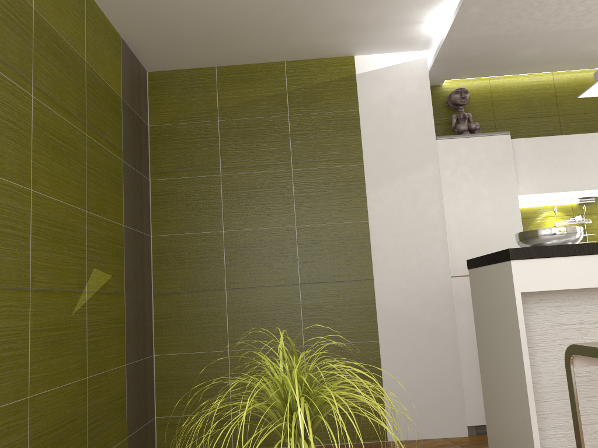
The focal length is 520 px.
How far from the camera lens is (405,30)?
355cm

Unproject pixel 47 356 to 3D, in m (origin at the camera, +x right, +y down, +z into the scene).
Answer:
(-1.07, 0.57, 2.20)

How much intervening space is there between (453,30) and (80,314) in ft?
9.33

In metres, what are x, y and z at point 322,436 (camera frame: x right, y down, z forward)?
(0.16, 1.43, 3.48)

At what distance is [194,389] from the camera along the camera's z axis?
140 inches

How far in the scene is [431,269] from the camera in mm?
3620

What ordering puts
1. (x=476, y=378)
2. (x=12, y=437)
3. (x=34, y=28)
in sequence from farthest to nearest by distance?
(x=476, y=378) → (x=34, y=28) → (x=12, y=437)

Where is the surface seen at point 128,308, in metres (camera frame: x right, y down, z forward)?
(-1.05, 0.52, 3.17)

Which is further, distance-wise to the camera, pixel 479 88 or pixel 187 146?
pixel 479 88

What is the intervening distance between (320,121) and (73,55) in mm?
1750

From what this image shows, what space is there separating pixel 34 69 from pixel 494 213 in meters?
2.96

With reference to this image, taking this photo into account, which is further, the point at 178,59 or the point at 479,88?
the point at 479,88

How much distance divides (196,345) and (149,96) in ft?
6.13

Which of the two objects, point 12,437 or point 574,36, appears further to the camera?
point 574,36

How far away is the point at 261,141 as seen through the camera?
3799 mm

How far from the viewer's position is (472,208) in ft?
12.1

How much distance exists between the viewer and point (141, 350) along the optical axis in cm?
336

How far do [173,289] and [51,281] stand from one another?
1.41 meters

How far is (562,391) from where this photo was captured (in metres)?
2.39

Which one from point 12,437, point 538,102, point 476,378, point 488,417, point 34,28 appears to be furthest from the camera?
point 538,102

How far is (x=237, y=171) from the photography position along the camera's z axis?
3.77 metres

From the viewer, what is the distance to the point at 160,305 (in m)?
3.65

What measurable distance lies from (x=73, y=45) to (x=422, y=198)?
2.40 metres
